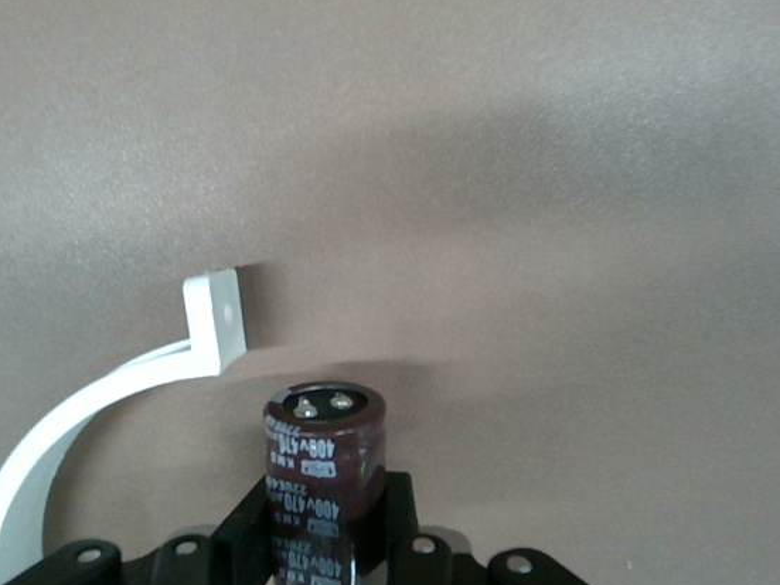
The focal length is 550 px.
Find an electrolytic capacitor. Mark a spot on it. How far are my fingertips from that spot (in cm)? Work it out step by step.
Where the fingertips would meet: pixel (331, 522), depth ~ 16.4 cm
Electrolytic capacitor: pixel (324, 493), depth ~ 12.4 cm
Forward = object depth - fingertip depth = 12.4 - 16.4 = -4.0 cm
Right of the fingertips ~ 0.1 cm
Down from the fingertips ~ -2.2 cm
Distance = sqrt(forward**2 + right**2 + down**2) = sqrt((-4.0)**2 + 0.1**2 + (-2.2)**2) = 4.6 cm
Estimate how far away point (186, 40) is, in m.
0.146
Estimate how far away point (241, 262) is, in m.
0.159
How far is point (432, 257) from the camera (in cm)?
15.8
